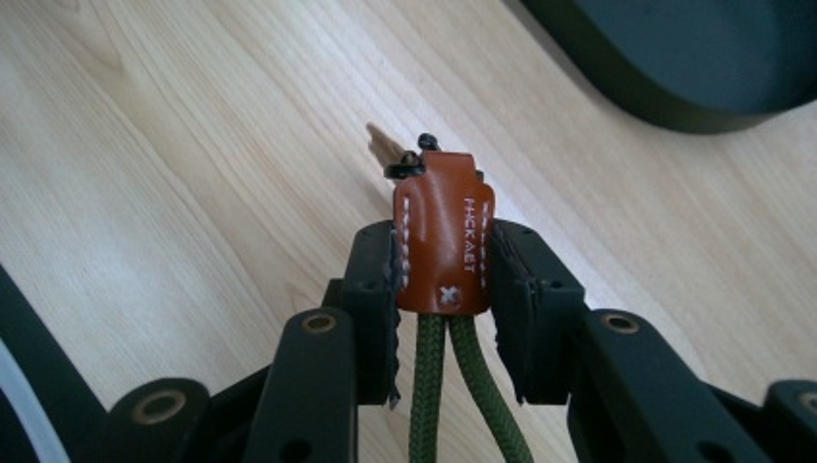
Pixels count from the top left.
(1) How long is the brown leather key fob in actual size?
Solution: About 3.7 centimeters
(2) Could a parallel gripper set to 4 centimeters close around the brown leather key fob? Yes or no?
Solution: Yes
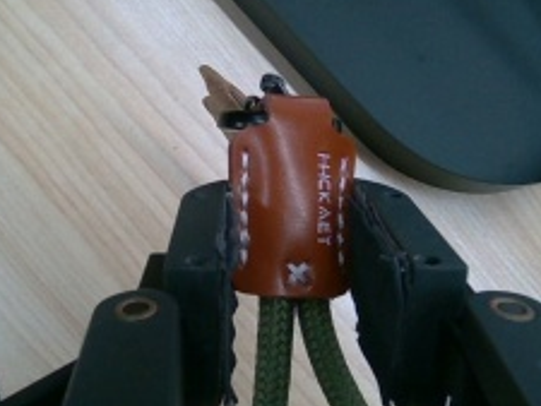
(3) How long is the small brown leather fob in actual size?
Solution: About 3.7 centimeters
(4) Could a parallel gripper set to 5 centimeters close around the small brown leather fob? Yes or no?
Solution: Yes
